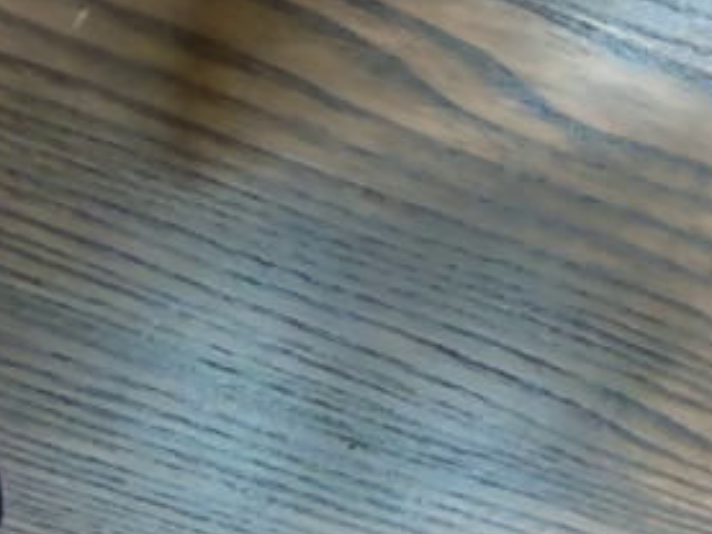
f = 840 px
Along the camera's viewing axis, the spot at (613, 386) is 0.140 m out.
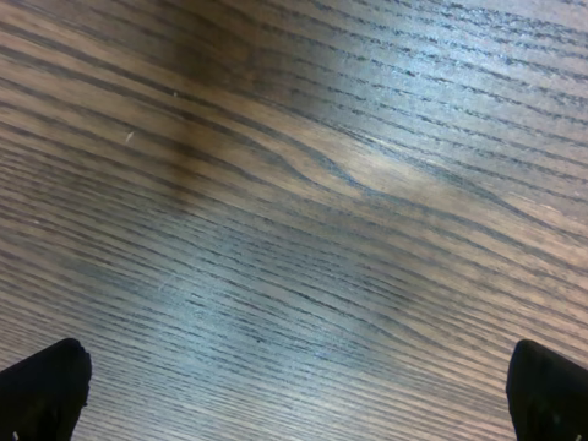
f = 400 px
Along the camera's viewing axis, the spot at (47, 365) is 0.081 m out.
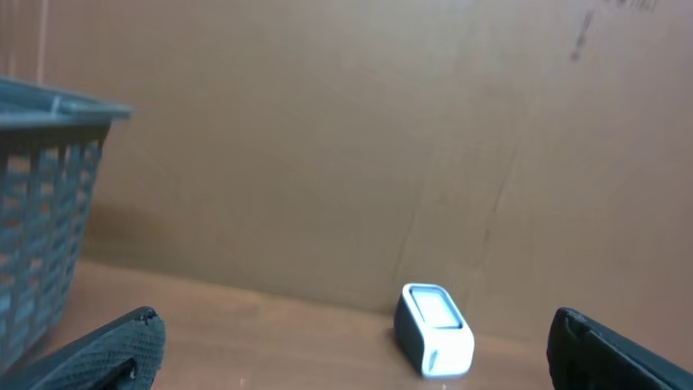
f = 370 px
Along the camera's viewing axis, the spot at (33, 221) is 0.295 m out.
